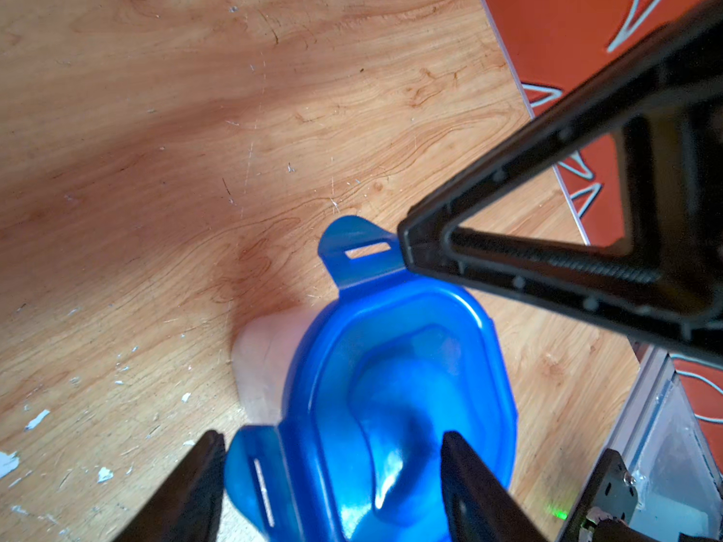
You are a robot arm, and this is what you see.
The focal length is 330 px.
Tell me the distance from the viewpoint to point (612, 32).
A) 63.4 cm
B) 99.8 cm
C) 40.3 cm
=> C) 40.3 cm
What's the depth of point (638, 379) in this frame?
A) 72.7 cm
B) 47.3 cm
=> B) 47.3 cm
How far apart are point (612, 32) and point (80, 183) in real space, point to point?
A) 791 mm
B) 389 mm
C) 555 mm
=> C) 555 mm
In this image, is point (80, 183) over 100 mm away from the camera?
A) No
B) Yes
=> B) Yes
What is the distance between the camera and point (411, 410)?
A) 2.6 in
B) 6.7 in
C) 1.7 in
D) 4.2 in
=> D) 4.2 in
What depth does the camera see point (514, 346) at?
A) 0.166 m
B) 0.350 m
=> B) 0.350 m
